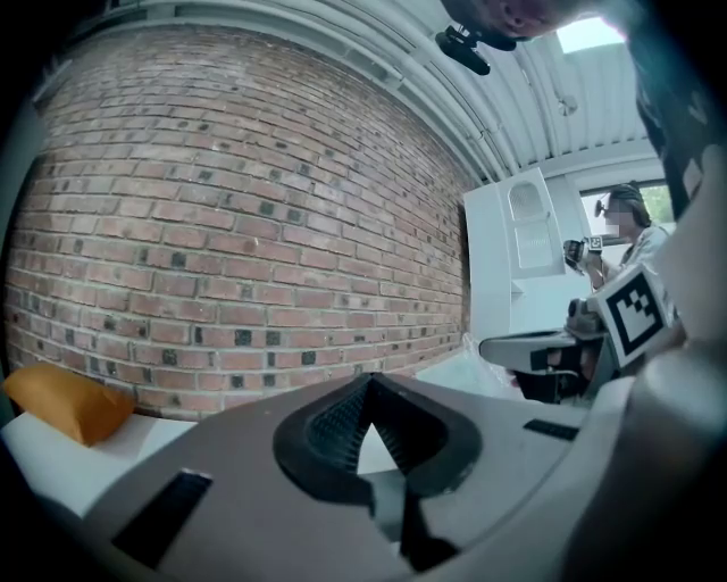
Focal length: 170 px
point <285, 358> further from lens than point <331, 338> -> No.
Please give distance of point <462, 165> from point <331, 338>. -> Point <331, 338> lies at a distance from point <462, 165> of about 193.3 centimetres.
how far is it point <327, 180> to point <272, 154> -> The distance from point <327, 180> to point <272, 154> is 20.1 centimetres.
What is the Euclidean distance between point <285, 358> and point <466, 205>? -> The distance of point <285, 358> from point <466, 205> is about 135.4 centimetres.
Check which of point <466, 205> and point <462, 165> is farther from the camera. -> Between point <462, 165> and point <466, 205>, the one that lies farther from the camera is point <462, 165>.
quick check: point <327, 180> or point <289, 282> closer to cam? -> Looking at point <327, 180> and point <289, 282>, the camera sits closer to point <289, 282>.
